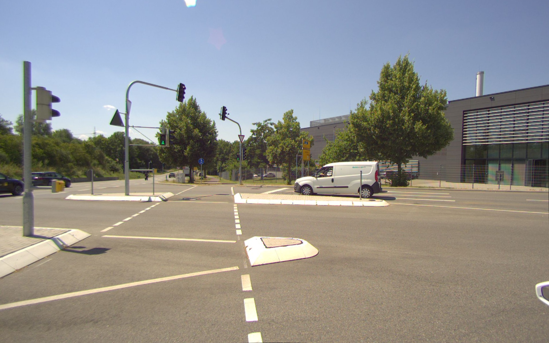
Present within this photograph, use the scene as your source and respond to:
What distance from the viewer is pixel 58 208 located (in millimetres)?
9720

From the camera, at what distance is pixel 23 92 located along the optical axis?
528 cm

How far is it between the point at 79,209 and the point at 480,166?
53904 millimetres

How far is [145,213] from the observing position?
9.00 meters

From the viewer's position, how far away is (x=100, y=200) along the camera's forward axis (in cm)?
1207

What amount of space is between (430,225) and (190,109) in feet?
116

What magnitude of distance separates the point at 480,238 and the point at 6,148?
5452cm

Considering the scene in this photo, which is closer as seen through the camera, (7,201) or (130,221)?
(130,221)

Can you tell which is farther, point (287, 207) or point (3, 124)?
point (3, 124)

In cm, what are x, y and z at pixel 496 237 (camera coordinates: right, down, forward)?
(490, 137, 627)

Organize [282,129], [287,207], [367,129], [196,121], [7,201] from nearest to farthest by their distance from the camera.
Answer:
[287,207] < [7,201] < [367,129] < [282,129] < [196,121]

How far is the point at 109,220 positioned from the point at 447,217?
9989 millimetres

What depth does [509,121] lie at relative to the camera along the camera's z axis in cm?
3647

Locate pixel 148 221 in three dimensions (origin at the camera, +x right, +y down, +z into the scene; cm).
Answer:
(-352, 126, 772)

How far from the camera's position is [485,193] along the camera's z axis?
1499 cm

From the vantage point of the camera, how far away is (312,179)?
15145mm

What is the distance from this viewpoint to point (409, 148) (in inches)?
907

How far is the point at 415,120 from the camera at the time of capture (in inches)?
772

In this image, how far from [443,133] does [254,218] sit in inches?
733

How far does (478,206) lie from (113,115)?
624 inches

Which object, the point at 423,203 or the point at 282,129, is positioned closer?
the point at 423,203

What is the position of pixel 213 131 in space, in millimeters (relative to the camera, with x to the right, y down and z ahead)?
(-9197, -5839, 40731)

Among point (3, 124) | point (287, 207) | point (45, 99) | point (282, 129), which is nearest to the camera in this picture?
point (45, 99)
